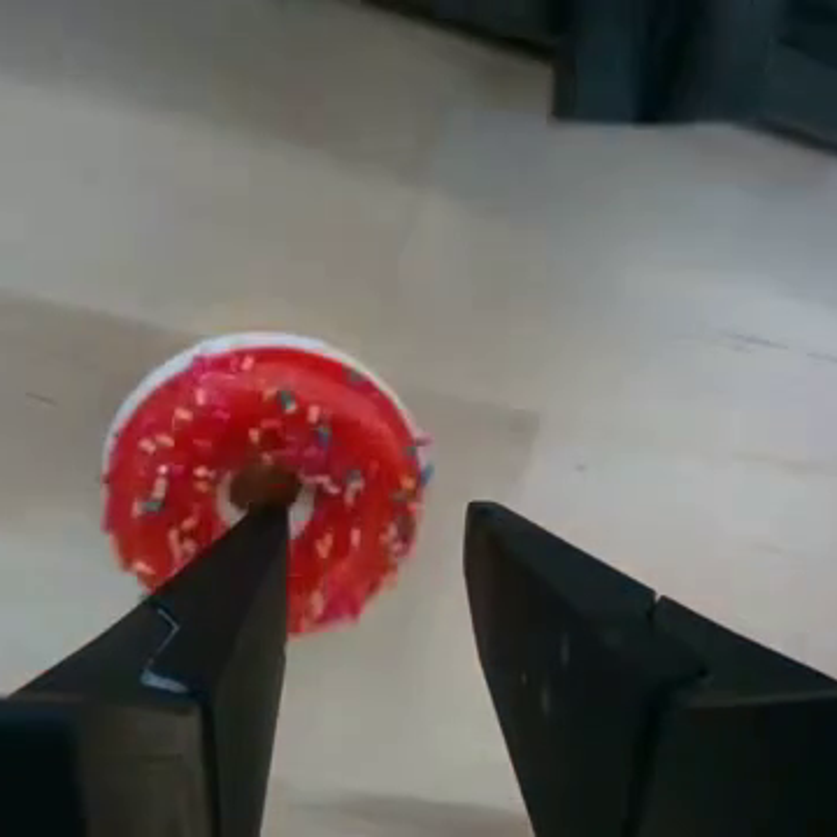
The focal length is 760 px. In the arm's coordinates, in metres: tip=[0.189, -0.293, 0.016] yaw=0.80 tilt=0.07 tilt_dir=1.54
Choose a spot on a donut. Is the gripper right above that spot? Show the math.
Donut: at (263, 403)
Spot straight below the gripper: (389, 536)
Gap right in the picture ≈ -0.017 m
Gap up in the picture ≈ 0.021 m
Picture right, in the arm's axes = (cos(yaw), sin(yaw)) = (cos(0.80), sin(0.80)) = (0.697, 0.717)
Picture up, in the arm's axes = (-sin(yaw), cos(yaw)) = (-0.717, 0.697)
Move = gap right * picture right + gap up * picture up = -0.017 * (0.697, 0.717) + 0.021 * (-0.717, 0.697) = (-0.027, 0.002) m
New position = tip + move = (0.189, -0.293) + (-0.027, 0.002) = (0.162, -0.291) m
Distance to move = sqrt((-0.027)^2 + 0.002^2) = 0.027 m
Lined up (within 0.02 m)? 0.027 >= 0.02, so no
